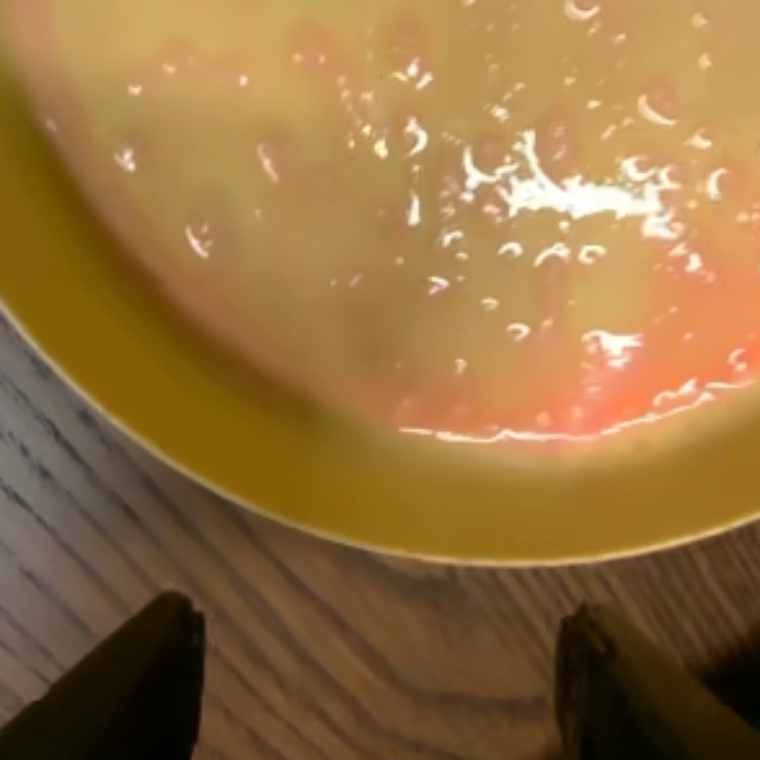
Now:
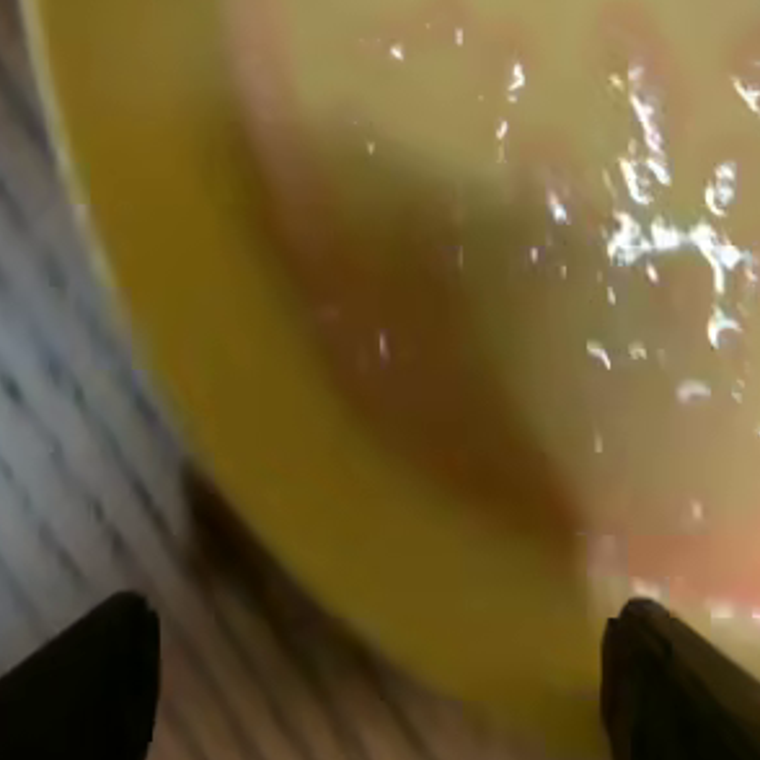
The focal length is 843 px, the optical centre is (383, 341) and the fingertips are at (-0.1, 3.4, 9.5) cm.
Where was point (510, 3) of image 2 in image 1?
[223, 35]
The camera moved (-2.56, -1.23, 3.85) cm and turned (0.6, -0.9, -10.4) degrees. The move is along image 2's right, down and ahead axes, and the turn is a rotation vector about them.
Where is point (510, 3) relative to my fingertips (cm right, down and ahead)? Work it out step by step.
Same point in image 1: (223, 35)
Lens distortion: small
Without the rotation = (223, 35) rotated by (-0.6, 0.9, 10.4) degrees = (294, 23)
Shift in x = 294 - 510 = -216 px
Pixels from centre = 294 - 383 = -89 px
Depth = (focal length × move right - pixels from centre × move ahead) / shift = (843 × (-2.56) - (-89) × 3.85) / (-216) = (-2158.08 - (-342.65)) / (-216) = -1815.43 / (-216) = 8.4 cm
Right of the camera = (x - centre x) × depth / focal length = (510 - 383) × 8.4 / 843 = 1.3 cm
Down from the camera = (y - centre y) × depth / focal length = (3 - 341) × 8.4 / 843 = -3.4 cm
Offset = (right, down, depth) - fingertips = (1.3, -3.4, 8.4) - (-0.1, 3.4, 9.5) = (1.4, -6.8, -1.1) cm
If I closed now, would that point be between the fingertips? no
